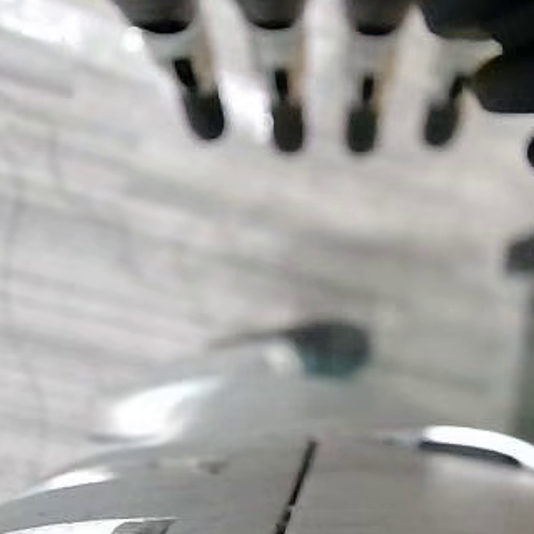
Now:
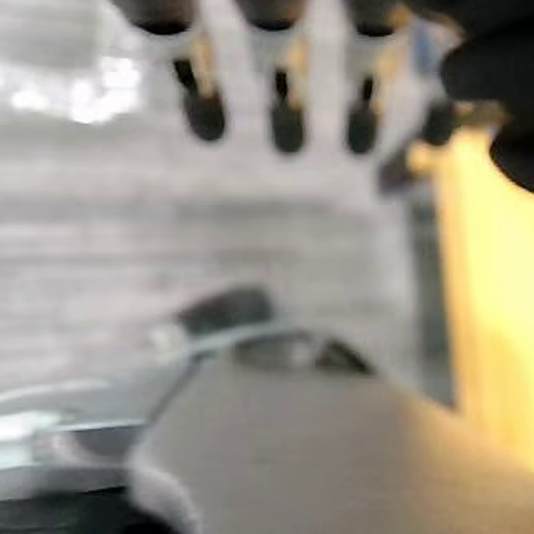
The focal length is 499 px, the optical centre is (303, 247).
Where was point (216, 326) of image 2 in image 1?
[317, 351]
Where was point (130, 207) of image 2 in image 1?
[269, 219]
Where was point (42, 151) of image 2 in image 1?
[208, 148]
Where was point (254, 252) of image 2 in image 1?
[370, 294]
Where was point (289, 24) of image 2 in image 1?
on the gripper
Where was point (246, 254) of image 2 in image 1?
[362, 293]
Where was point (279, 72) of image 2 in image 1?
on the gripper
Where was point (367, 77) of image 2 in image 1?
on the gripper
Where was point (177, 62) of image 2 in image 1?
on the gripper
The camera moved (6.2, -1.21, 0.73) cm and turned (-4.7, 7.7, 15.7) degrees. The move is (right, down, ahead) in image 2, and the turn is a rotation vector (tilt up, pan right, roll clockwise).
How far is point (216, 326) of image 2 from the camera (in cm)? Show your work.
Same point in image 1: (317, 351)
Lens distortion: small
With the camera's turn undone = (317, 351) rotated by (4.7, -7.7, -15.7) degrees = (273, 311)
Parallax in x = 273 − 216 = 57 px
Pixels from centre = 273 − 303 = -30 px
Depth = (focal length × move right − pixels from centre × move ahead) ÷ parallax = (499 × 6.2 − (-30) × 0.73) ÷ 57 = (3093.8 − (-21.9)) ÷ 57 = 3115.7 ÷ 57 = 54.7 cm
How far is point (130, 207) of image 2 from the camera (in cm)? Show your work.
Same point in image 1: (269, 219)
Lens distortion: small
With the camera's turn undone = (269, 219) rotated by (4.7, -7.7, -15.7) degrees = (189, 197)
Parallax in x = 189 − 130 = 59 px
Pixels from centre = 189 − 303 = -114 px
Depth = (focal length × move right − pixels from centre × move ahead) ÷ parallax = (499 × 6.2 − (-114) × 0.73) ÷ 59 = (3093.8 − (-83.22)) ÷ 59 = 3177.02 ÷ 59 = 53.8 cm
